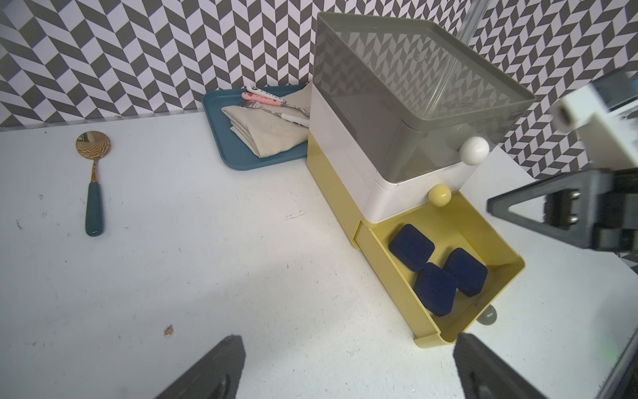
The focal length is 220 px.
From the lens, point (539, 55) is about 56.9 centimeters away.
From the lens, point (417, 140) is about 20.1 centimeters away.
From the lens, point (204, 230) is about 32.6 centimeters away.
